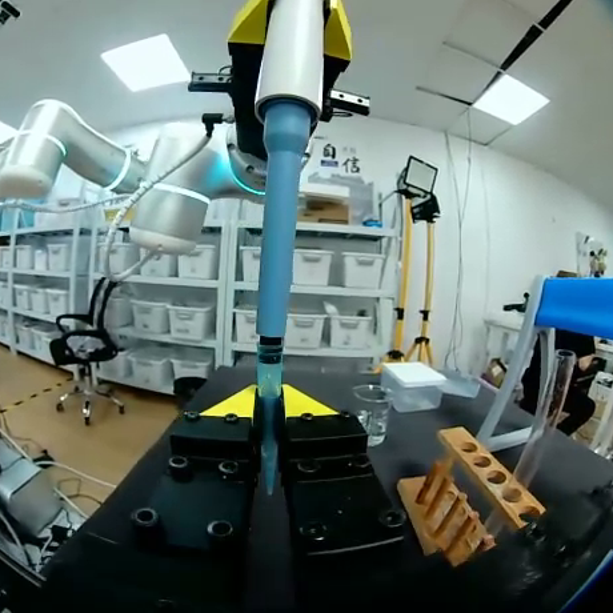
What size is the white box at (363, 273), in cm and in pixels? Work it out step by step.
Physical size ≈ 22.4 cm
Edges: (363, 253), (363, 287)
Size in the image = 287 − 253 = 34 px
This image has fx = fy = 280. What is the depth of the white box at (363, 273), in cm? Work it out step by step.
Depth = focal length × physical size / size in the image = 280 × 22.4 / 34 = 184.5 cm
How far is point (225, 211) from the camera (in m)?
1.884
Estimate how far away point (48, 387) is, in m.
1.694
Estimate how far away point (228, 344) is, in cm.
189.3
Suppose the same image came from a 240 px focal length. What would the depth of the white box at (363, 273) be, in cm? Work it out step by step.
Depth = focal length × physical size / size in the image = 240 × 22.4 / 34 = 158.1 cm
